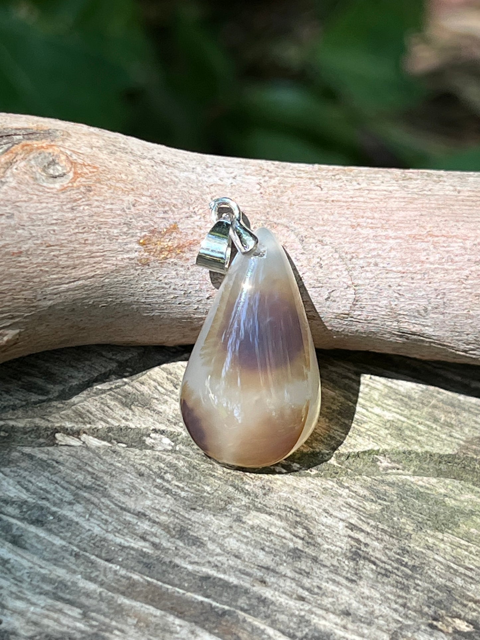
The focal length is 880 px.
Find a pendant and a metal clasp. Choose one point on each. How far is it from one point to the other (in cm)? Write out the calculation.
Pendant: pixel (249, 352), depth: about 11.1 cm
Metal clasp: pixel (225, 236), depth: about 11.2 cm
Gap across the image: about 1.5 cm
Depth gap = 11.2 - 11.1 = 0.1 cm
Total distance = sqrt(gap across the image^2 + depth gap^2) = sqrt(1.5^2 + 0.1^2) = 1.5 cm
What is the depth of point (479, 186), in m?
0.12
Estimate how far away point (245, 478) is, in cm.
11.3
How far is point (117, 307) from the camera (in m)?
0.12
